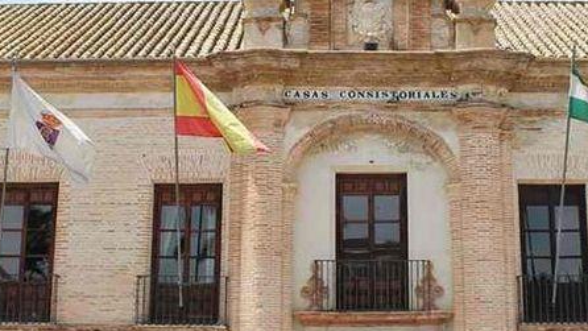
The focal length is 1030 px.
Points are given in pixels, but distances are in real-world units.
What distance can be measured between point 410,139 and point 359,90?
1.16 m

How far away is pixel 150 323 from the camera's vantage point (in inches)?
643

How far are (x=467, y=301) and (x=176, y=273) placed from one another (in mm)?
4673

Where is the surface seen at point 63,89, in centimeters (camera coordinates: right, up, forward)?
(-383, 128, 1740)

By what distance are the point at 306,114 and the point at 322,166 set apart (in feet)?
2.93

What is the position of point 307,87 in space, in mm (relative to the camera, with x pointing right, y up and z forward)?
(228, 1266, 16751)

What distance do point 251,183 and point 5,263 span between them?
14.1 ft

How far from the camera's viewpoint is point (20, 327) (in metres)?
16.3

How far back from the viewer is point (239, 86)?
16856 millimetres

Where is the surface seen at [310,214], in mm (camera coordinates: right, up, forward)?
(267, -783, 16548)

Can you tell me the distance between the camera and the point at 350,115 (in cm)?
1666

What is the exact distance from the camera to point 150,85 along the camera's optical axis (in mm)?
17231

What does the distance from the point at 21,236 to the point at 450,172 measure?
708 centimetres

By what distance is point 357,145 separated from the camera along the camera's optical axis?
660 inches

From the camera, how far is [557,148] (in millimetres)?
16793

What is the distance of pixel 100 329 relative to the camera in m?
16.4

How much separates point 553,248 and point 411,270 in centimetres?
244

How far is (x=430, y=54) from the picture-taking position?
16.5 meters
